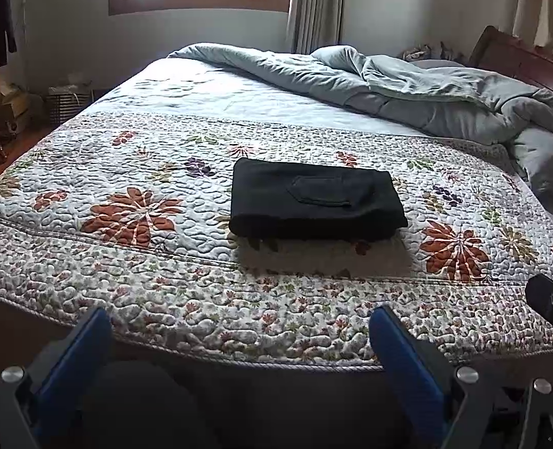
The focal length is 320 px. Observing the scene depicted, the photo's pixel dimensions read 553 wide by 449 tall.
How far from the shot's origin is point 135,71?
6.857 feet

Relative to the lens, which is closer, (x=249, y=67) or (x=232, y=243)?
(x=232, y=243)

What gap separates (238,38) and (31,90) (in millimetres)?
1933

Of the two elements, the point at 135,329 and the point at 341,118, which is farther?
the point at 341,118

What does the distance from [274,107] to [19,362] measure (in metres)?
1.11

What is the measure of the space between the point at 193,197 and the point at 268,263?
0.667ft

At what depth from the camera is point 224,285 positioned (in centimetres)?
43.4

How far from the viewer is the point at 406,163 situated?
0.83 metres

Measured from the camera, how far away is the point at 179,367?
0.35 meters

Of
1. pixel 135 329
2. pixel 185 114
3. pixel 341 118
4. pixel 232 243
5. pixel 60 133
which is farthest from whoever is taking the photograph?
pixel 341 118

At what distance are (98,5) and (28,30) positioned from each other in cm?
72.7

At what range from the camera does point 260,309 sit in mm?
409

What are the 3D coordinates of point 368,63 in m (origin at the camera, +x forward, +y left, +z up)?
(1.267, -0.439, 0.734)

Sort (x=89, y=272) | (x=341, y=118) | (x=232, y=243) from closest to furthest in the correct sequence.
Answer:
(x=89, y=272) → (x=232, y=243) → (x=341, y=118)

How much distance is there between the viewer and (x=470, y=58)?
1.58m

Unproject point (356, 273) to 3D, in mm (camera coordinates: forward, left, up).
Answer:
(489, -129, -78)

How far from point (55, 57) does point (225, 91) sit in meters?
1.96

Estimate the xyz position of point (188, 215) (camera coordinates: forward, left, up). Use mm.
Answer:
(533, 152, 16)

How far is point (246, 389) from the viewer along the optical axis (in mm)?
357

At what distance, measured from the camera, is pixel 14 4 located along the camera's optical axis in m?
1.33

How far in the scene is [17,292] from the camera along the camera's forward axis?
0.34 metres

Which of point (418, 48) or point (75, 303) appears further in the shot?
point (418, 48)

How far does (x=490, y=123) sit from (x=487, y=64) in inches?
40.49
